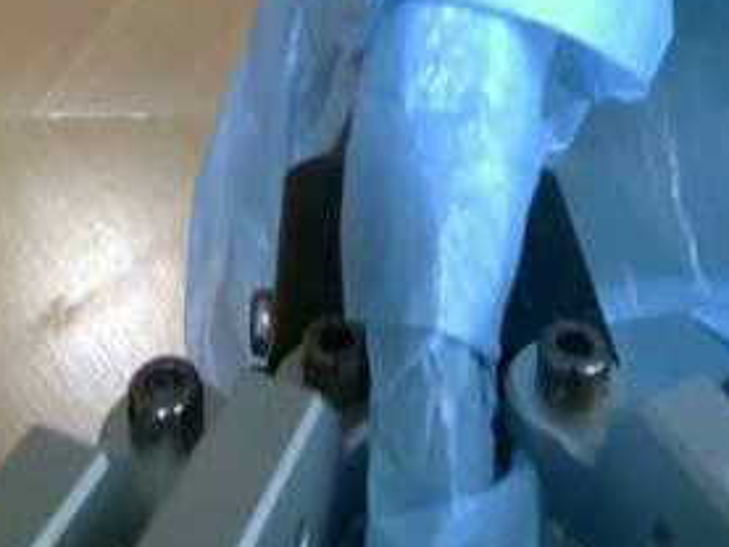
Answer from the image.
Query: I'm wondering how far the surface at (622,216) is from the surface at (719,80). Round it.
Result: 4 cm
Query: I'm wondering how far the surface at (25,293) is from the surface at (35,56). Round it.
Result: 16 cm
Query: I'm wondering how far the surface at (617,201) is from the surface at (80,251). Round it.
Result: 60 cm
